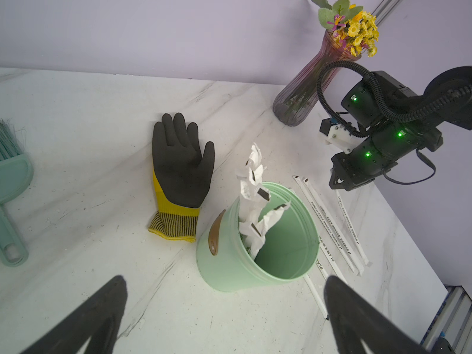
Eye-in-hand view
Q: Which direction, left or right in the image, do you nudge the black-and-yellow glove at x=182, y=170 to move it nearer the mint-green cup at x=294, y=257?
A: Right.
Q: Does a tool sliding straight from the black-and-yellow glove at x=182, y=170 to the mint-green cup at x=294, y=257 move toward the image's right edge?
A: Yes.
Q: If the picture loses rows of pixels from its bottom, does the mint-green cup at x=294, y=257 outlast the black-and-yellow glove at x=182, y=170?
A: No.
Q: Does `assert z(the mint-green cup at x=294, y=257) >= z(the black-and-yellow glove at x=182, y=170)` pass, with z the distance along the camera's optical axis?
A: No.
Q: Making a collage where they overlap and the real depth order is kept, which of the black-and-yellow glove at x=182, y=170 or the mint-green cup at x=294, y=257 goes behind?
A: The black-and-yellow glove.
